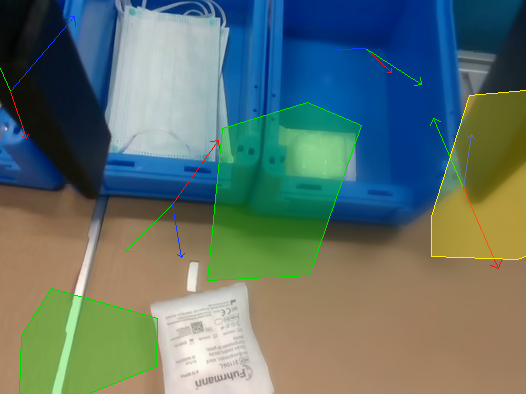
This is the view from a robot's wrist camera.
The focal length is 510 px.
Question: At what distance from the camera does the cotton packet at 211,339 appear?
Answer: It's roughly 367mm from the lens.

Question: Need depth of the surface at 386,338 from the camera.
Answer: It's 417mm away.

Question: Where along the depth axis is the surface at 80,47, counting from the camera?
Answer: Approximately 395mm.

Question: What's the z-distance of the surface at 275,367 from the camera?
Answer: Roughly 393mm.

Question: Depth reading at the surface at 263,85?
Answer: Its depth is about 376mm.

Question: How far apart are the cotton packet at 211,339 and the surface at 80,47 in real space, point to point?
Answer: That's roughly 243mm.

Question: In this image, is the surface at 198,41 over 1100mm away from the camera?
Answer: No.

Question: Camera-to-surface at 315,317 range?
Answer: 418mm from the camera.

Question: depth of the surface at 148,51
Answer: Close to 493mm.

